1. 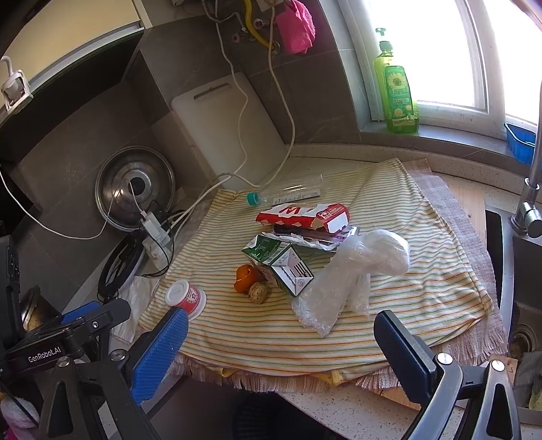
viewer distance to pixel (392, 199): 39.6 cm
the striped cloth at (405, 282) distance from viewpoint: 25.4 cm
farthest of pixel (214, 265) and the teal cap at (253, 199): the teal cap at (253, 199)
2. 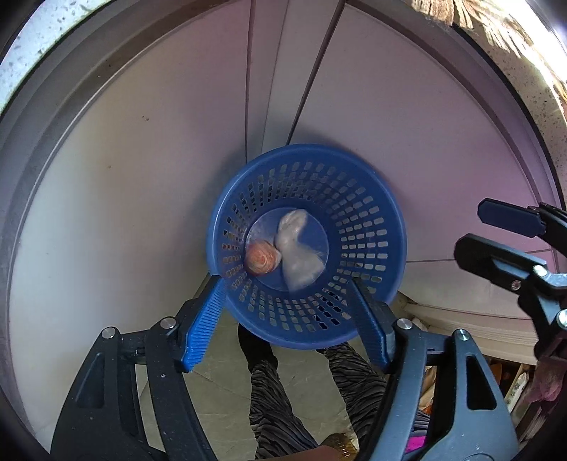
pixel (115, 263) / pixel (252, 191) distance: 20.7 cm
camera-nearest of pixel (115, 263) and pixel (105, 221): pixel (105, 221)
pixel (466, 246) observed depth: 7.8 cm
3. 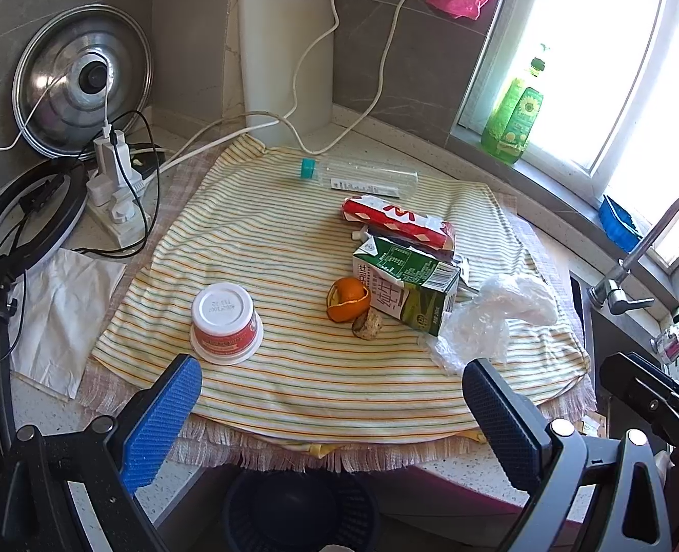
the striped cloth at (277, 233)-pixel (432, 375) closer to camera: pixel (432, 375)
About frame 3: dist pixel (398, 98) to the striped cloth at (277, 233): 44.4 cm
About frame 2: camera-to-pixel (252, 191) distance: 30.6 cm
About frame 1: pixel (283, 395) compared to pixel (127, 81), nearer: pixel (283, 395)
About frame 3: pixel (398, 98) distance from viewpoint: 61.0 cm
